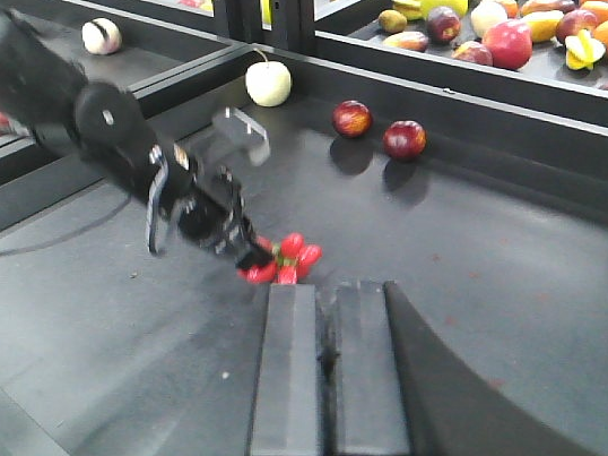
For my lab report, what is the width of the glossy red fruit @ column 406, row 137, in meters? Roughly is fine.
0.06 meters
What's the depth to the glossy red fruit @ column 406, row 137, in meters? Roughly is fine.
0.80 meters
